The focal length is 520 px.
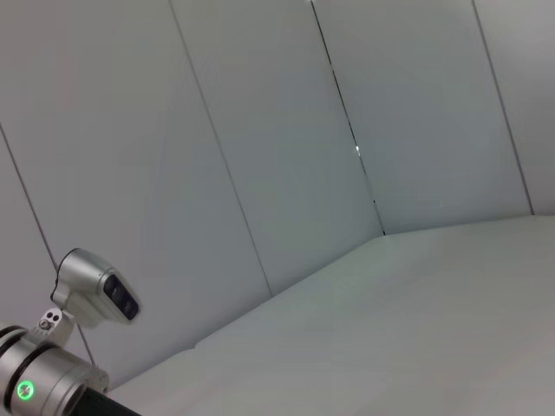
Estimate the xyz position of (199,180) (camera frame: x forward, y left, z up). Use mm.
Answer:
(1044, 166, 58)

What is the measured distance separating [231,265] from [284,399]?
0.477 m

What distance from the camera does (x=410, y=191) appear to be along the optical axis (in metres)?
1.228

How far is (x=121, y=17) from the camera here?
97.6cm

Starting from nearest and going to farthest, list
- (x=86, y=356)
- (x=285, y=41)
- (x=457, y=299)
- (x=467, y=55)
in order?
(x=457, y=299) → (x=86, y=356) → (x=467, y=55) → (x=285, y=41)

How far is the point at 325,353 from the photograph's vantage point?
0.719 metres

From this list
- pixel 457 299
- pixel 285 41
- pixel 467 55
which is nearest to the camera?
pixel 457 299

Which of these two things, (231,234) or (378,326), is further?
(231,234)

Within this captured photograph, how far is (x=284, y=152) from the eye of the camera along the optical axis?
1.180 m

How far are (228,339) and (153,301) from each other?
158 mm

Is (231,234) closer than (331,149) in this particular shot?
Yes

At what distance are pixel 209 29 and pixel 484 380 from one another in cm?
85.7

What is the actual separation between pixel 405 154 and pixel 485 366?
723 millimetres

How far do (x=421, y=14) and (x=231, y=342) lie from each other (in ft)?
2.421

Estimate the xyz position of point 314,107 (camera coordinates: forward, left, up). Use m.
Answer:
(1.242, -0.075, 0.243)

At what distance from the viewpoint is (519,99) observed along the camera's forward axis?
0.973 meters

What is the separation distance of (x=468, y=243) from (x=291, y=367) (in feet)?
1.562

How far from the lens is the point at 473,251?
0.946 metres

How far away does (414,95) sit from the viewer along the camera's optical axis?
1.136 metres

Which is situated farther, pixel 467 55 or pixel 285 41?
pixel 285 41

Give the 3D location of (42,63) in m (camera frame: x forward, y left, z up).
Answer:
(0.887, 0.400, 0.245)

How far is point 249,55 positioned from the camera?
1.142m

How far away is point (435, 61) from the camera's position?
42.22 inches
